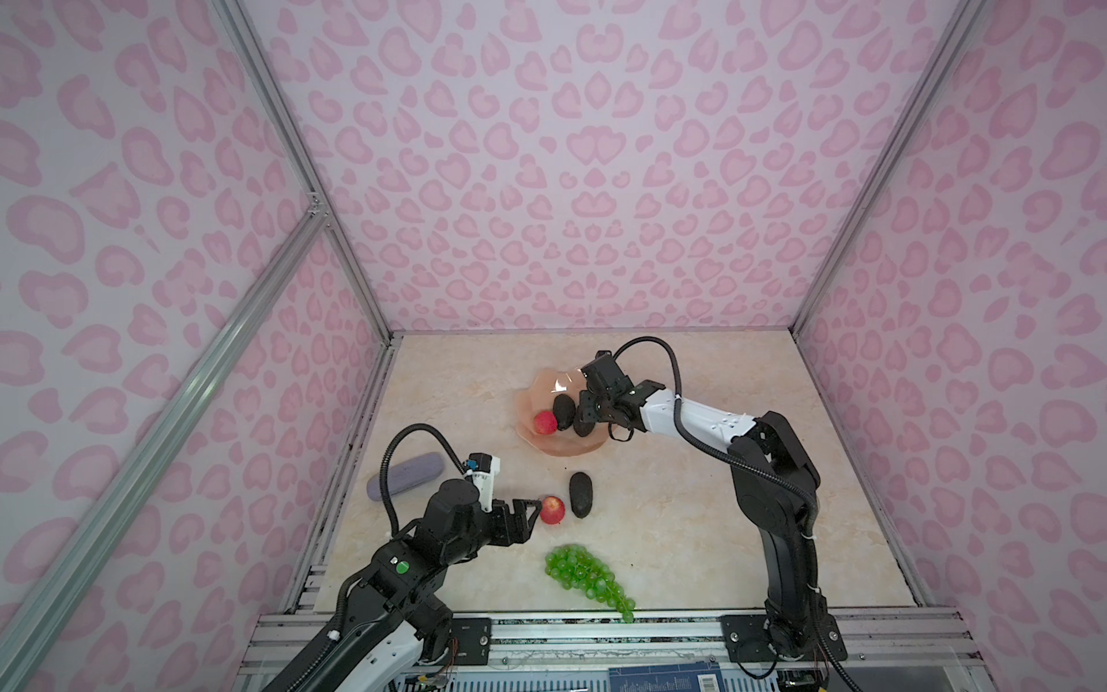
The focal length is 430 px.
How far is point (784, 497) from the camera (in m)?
0.532
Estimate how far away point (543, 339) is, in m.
1.225
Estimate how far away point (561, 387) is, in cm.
104.9
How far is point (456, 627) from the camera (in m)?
0.761
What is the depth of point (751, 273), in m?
1.123
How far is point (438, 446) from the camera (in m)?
0.667
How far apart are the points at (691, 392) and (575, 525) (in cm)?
45.3
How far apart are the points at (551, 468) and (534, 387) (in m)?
0.200
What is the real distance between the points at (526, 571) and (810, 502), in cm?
52.4
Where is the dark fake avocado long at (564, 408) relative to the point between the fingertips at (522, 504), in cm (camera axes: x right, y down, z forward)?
7.5, -15.2, 24.4
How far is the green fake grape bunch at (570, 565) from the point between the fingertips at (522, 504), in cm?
14.5
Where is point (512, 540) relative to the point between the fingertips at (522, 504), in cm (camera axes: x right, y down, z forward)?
-0.3, 2.2, -10.4
